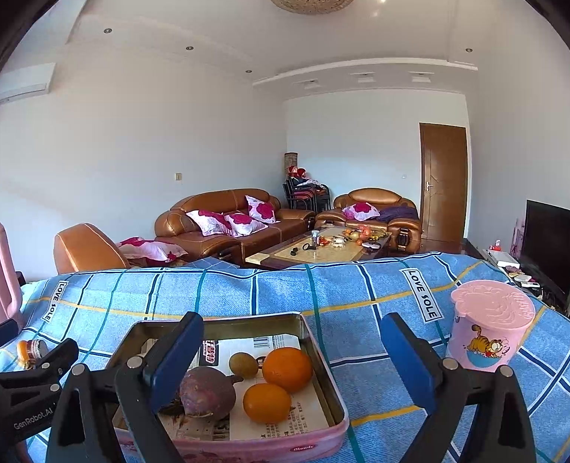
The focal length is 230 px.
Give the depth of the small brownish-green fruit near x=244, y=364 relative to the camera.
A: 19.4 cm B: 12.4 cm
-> A: 19.4 cm
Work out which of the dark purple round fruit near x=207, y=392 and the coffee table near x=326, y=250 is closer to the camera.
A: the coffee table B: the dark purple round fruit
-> B: the dark purple round fruit
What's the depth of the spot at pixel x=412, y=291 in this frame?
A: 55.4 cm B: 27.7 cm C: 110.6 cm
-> B: 27.7 cm
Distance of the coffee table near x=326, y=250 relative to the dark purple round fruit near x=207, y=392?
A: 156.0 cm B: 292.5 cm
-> A: 156.0 cm
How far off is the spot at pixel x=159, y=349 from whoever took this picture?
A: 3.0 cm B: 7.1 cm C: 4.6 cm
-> B: 7.1 cm
